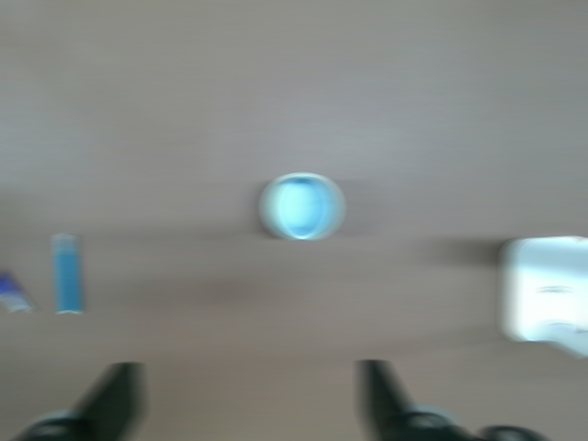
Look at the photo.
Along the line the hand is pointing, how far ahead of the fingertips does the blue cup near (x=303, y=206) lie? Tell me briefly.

Around 43.4 cm to go.

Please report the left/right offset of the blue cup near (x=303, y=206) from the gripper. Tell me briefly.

About 5.6 cm right.

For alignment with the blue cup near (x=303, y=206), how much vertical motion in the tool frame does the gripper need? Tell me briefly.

Move 4.5 cm up.

